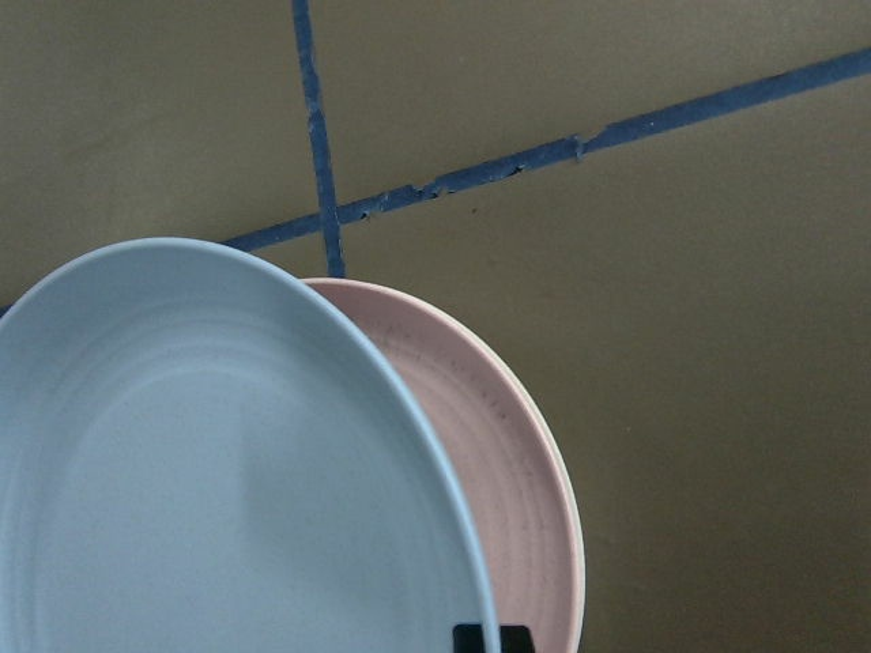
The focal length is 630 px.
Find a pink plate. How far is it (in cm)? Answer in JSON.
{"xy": [487, 422], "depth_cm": 25.1}
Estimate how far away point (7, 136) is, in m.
0.414
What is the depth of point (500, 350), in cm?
27.3
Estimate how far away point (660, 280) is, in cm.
25.5
